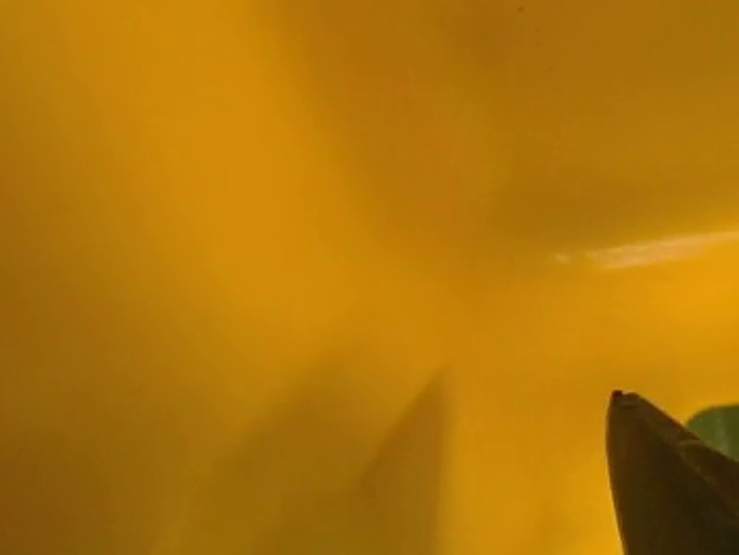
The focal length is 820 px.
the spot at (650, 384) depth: 22cm
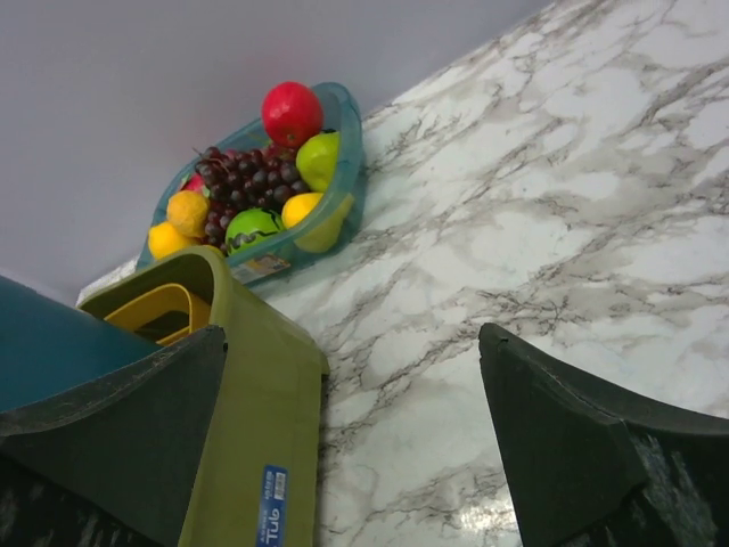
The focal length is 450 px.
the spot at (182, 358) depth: 12cm
